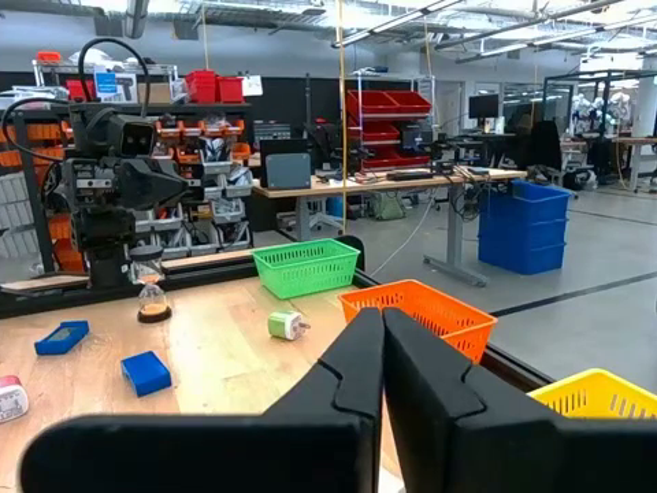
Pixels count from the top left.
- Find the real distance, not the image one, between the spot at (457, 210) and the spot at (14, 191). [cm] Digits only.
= 244.8
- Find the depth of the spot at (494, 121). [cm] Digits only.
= 354.0
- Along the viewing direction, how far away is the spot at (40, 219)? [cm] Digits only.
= 210.8
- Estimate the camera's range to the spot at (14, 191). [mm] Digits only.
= 2341
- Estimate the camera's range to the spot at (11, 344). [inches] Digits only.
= 22.3
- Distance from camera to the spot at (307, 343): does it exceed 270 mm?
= yes
